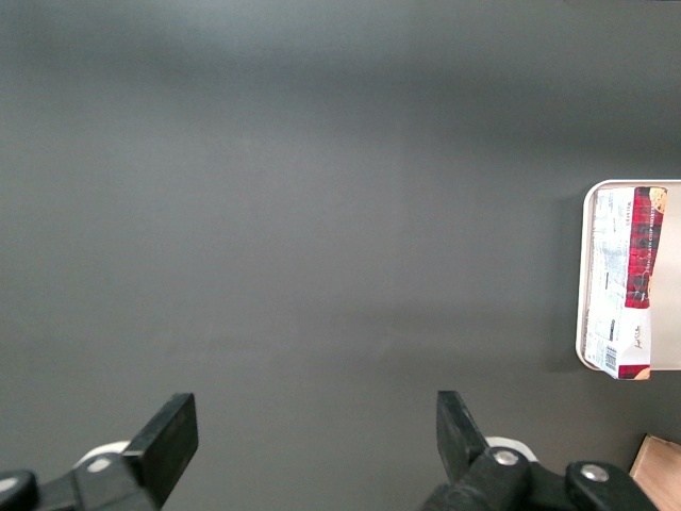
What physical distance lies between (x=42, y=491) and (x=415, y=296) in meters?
0.505

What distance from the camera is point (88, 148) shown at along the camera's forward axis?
53.8cm

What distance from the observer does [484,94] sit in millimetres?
531

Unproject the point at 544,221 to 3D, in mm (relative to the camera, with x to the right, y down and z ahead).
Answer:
(272, -53, 556)

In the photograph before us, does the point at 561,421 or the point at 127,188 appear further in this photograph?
the point at 561,421

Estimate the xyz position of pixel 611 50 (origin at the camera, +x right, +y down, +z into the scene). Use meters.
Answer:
(0.344, -0.270, 0.527)

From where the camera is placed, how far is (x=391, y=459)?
60.6 cm

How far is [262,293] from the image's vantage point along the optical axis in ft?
1.862

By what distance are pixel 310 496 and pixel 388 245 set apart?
39.5cm

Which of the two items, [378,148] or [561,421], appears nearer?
[378,148]

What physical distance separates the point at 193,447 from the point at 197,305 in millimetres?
459

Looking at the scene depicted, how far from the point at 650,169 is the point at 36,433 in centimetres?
93.4

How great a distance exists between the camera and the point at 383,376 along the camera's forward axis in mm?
585

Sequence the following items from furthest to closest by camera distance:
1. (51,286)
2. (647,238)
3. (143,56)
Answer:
1. (51,286)
2. (143,56)
3. (647,238)

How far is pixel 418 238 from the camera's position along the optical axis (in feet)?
1.830

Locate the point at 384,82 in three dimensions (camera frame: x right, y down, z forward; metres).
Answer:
(0.053, -0.229, 0.527)

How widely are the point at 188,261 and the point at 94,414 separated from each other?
0.267 meters

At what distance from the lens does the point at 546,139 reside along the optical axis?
1.776 feet

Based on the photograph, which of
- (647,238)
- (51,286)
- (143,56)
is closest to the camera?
(647,238)

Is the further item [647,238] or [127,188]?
[127,188]

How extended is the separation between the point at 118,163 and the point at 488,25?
511 millimetres

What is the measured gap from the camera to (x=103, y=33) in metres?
0.515

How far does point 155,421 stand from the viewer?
118 mm
